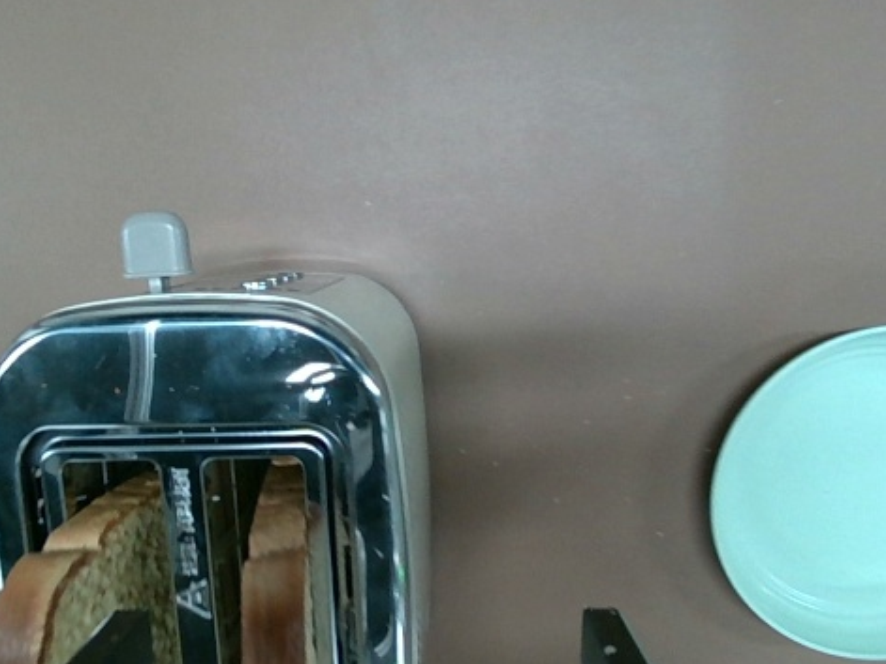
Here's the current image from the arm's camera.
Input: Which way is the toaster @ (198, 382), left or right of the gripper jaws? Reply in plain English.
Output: To line up with the toaster @ (198, 382), the gripper must shift left.
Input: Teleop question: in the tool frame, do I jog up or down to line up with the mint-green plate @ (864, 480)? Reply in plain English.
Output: To aim directly at the mint-green plate @ (864, 480), the end effector must shift, in its own frame, down.
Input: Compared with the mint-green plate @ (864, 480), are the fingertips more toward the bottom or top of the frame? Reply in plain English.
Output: The fingertips are nearer the bottom of the frame than the mint-green plate @ (864, 480).
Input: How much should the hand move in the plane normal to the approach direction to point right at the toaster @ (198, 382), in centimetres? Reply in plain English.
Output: The sideways and vertical offset from the gripper's axis to the toaster @ (198, 382) is 6.4 centimetres to the left and 4.3 centimetres up.
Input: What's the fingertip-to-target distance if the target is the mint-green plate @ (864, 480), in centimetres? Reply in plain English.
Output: The Euclidean distance from the gripper fingertips to the mint-green plate @ (864, 480) is 37.9 centimetres.
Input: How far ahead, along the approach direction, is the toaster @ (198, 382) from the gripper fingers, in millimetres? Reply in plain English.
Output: The approach depth from the fingertips to the toaster @ (198, 382) is about 88 millimetres.
